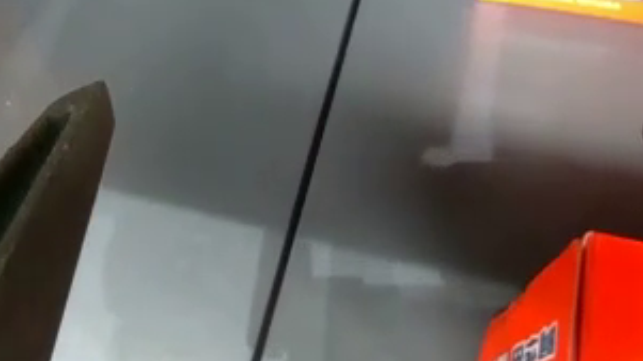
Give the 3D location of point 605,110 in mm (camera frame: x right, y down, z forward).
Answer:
(117, -29, 286)

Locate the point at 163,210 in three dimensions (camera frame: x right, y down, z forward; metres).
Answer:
(-0.059, 0.011, 0.269)

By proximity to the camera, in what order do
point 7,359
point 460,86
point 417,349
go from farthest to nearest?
point 460,86, point 417,349, point 7,359

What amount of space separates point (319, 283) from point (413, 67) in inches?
4.00

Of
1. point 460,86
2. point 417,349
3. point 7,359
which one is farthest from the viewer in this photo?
point 460,86

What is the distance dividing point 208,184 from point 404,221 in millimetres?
76

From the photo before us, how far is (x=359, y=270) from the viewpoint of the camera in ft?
0.85

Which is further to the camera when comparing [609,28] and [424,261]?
[609,28]

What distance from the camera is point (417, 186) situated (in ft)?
0.90

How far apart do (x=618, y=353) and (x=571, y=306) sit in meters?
0.01

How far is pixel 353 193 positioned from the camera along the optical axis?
27.2 cm

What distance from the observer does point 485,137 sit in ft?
0.92

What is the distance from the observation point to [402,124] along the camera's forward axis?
0.28m

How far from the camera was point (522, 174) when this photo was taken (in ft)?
0.90

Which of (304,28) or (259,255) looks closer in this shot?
(259,255)

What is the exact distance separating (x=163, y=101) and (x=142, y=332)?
0.09 m

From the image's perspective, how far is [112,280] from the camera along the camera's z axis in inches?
10.15

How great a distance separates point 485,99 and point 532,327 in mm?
137

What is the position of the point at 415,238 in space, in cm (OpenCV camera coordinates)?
(3.5, 2.1, 26.4)

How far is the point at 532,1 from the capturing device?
0.31 m

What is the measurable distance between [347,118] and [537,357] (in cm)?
14.5

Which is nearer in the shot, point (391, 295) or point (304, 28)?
point (391, 295)

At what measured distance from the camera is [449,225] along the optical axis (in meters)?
0.27
